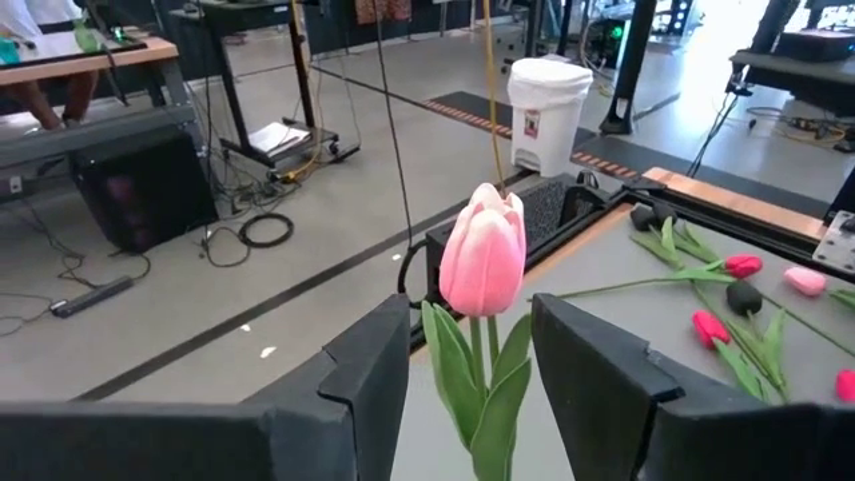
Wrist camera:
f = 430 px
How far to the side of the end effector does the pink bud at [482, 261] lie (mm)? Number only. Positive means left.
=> -9
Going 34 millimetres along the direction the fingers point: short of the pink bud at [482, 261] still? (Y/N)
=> Y
